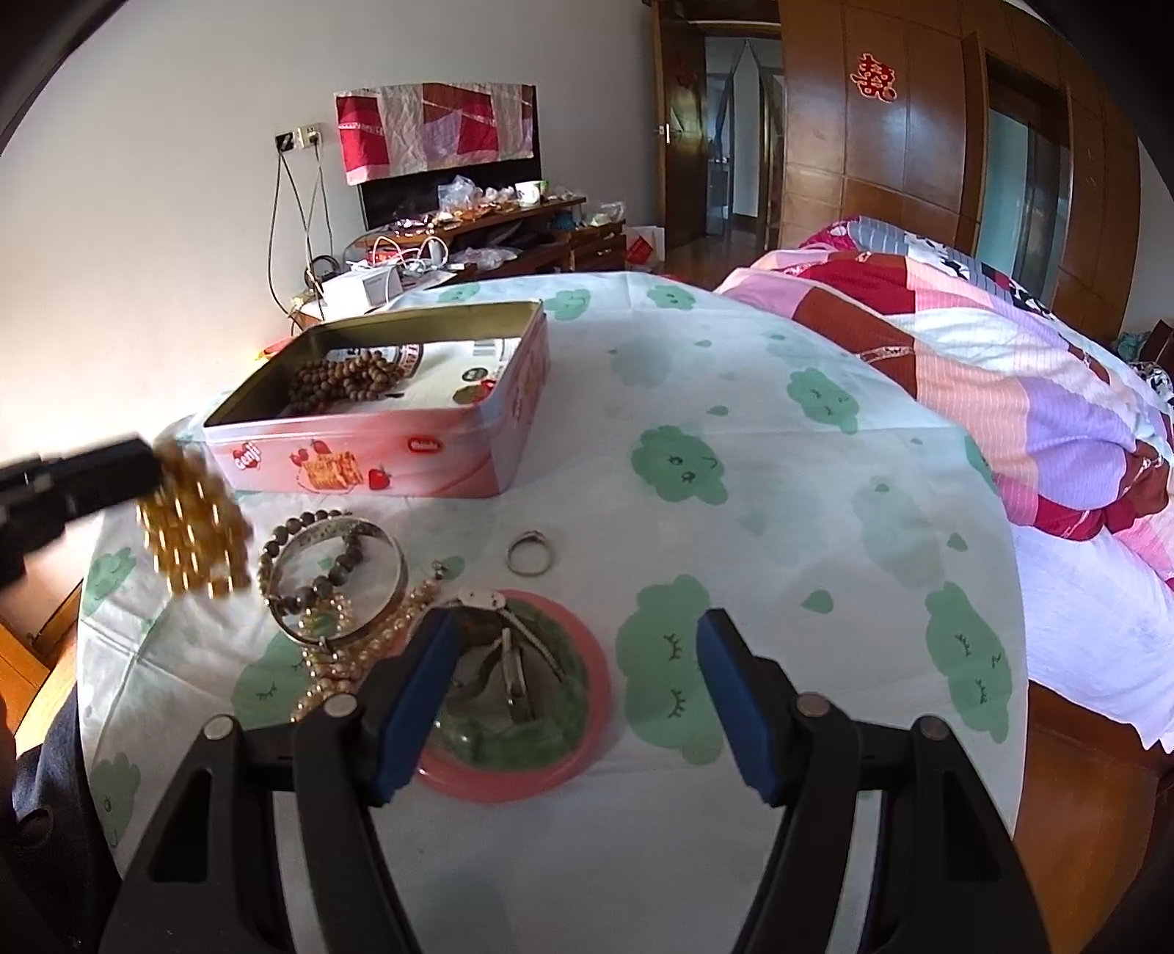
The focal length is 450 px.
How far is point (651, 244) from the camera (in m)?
2.48
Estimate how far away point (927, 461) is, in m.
0.19
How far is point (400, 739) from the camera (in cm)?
7.1
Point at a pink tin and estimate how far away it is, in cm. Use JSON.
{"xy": [368, 448], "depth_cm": 19.5}
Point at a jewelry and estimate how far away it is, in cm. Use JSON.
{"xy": [532, 534], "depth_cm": 19.0}
